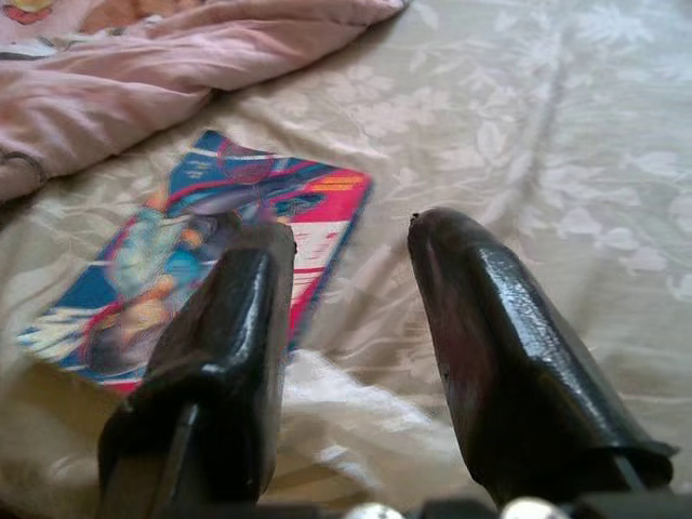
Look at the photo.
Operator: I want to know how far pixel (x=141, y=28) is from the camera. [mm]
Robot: 439 mm
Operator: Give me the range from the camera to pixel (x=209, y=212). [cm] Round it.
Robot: 31 cm
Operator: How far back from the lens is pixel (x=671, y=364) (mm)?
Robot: 232 mm
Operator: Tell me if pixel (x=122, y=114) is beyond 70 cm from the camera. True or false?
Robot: False
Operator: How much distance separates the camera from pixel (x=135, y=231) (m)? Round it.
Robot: 0.30 m
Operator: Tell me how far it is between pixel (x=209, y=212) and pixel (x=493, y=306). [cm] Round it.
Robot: 27 cm
